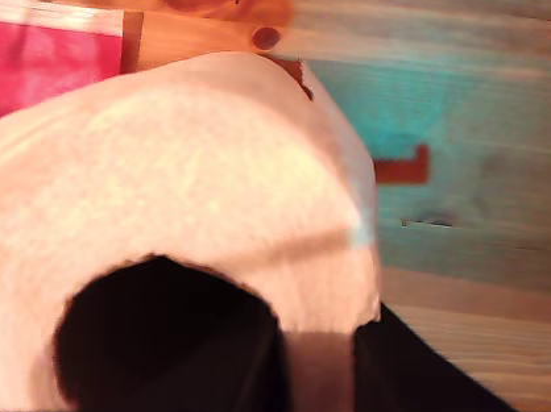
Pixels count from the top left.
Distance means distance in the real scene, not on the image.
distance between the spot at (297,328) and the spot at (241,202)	0.9 inches
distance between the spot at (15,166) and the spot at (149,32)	9.0 inches
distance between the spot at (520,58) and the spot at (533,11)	0.9 inches
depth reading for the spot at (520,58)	11.6 inches
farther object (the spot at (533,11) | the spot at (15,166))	the spot at (533,11)
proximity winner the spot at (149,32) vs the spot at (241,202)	the spot at (241,202)
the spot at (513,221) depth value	12.3 inches
